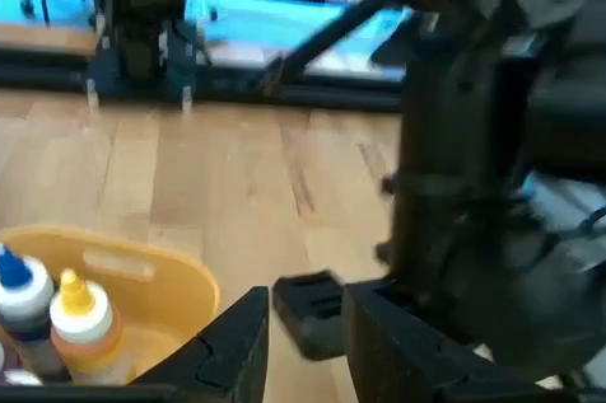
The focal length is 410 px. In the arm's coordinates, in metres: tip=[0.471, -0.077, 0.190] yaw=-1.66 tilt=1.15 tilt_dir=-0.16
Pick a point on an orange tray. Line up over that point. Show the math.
Orange tray: at (157, 281)
Spot straight below the gripper: below the picture
Offset right in the picture ≈ -0.068 m
Offset up in the picture ≈ 0.106 m
Picture right, in the arm's axes = (cos(yaw), sin(yaw)) = (cos(-1.66), sin(-1.66)) = (-0.089, -0.996)
Picture up, in the arm's axes = (-sin(yaw), cos(yaw)) = (0.996, -0.089)
Move = offset right × picture right + offset up × picture up = -0.068 × (-0.089, -0.996) + 0.106 × (0.996, -0.089) = (0.112, 0.058) m
Goal = tip + move = (0.471, -0.077) + (0.112, 0.058) = (0.583, -0.019) m
Distance to move = √(0.112² + 0.058²) = 0.126 m
Lined up already (within 0.02 m)? 0.126 ≥ 0.02, so no
